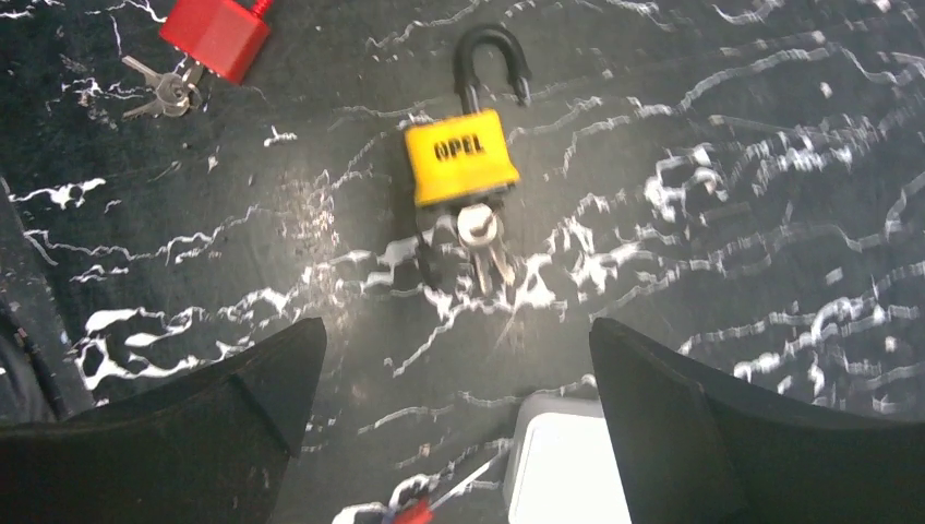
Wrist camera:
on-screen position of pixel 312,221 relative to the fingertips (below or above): Above.
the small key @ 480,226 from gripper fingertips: 0.102m.
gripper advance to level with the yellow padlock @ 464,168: 0.087m.
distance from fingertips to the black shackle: 0.153m.
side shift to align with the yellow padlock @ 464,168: 0.003m right.
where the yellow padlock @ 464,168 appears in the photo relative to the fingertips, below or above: Above.
